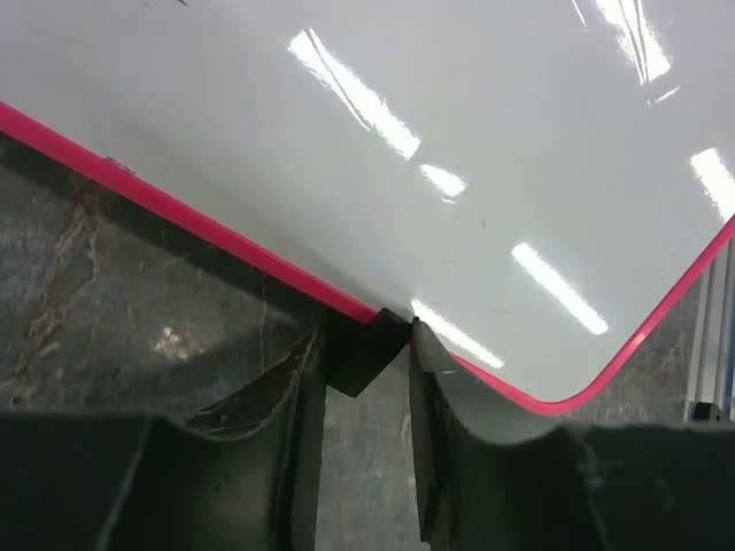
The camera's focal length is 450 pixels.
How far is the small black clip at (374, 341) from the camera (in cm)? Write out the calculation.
Physical size ~ 3.2 cm
Edge pixels: (338, 391), (396, 314)
Apparent size = sqrt((396 - 338)**2 + (391 - 314)**2) = 96 px
Depth = focal length * physical size / apparent size = 450 * 3.2 / 96 = 15.0 cm
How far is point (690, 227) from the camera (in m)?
0.170
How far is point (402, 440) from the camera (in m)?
0.179
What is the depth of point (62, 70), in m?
0.106
